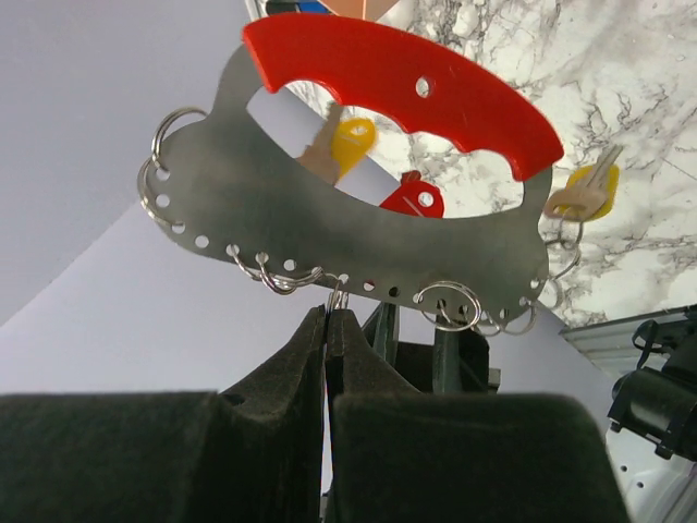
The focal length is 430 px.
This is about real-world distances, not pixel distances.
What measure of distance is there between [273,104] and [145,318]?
1.579 feet

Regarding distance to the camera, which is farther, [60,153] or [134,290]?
[134,290]

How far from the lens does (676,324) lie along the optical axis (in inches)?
19.68

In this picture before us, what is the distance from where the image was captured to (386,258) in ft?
0.510

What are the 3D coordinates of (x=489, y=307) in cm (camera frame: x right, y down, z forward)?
(5.3, 1.7, 16.5)

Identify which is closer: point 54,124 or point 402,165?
point 54,124

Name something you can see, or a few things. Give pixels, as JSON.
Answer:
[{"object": "yellow-headed key", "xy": [594, 189]}]

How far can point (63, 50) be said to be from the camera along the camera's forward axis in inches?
20.60

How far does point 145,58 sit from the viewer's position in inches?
24.46

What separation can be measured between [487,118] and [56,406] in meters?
0.150

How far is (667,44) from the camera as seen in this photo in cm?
29.2

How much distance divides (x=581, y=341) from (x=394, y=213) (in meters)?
0.700

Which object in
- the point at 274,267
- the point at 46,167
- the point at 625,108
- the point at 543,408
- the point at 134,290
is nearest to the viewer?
the point at 543,408

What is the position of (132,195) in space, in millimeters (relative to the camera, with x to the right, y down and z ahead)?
(-412, -128, 805)

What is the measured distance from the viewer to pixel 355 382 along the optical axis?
0.082 m

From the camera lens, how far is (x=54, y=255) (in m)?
0.751

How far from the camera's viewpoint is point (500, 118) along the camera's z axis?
15.1 centimetres

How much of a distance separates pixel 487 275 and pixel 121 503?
15.0cm
